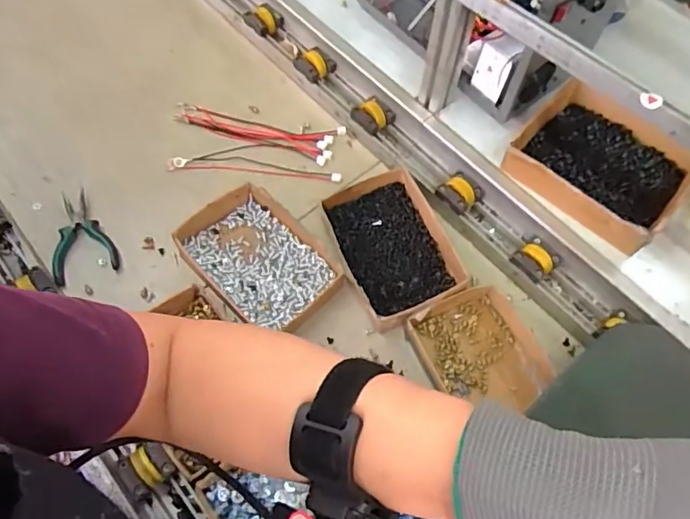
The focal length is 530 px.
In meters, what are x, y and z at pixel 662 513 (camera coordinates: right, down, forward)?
(0.100, 0.080, 0.168)

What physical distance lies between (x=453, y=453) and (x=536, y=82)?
2.252ft

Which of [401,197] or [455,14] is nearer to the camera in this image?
[455,14]

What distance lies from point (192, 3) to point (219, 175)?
0.396 m

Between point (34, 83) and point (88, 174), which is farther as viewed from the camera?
point (34, 83)

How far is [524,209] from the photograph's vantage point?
2.569 ft

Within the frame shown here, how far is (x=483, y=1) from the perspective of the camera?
1.990 ft

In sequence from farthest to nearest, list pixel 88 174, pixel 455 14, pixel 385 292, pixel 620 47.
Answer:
1. pixel 620 47
2. pixel 88 174
3. pixel 385 292
4. pixel 455 14

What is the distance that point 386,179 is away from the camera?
0.843 metres

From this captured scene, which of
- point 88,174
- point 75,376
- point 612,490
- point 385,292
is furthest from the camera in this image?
point 88,174

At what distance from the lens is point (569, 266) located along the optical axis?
755 millimetres

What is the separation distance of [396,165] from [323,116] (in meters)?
0.171

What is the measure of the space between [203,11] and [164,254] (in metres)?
0.509

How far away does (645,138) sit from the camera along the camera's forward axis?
79.7 centimetres

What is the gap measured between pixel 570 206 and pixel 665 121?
0.224 metres

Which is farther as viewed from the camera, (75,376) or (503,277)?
(503,277)

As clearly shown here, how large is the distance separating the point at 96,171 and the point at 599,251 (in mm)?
770

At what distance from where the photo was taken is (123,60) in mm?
992

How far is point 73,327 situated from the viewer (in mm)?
261

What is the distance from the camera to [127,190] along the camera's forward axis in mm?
853

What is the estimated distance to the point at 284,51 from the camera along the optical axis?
961 mm

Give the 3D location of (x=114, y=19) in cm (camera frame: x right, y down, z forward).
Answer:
(-44.5, -46.4, 103.3)

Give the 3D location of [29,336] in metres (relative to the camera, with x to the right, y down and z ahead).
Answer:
(-0.147, 0.036, 0.250)
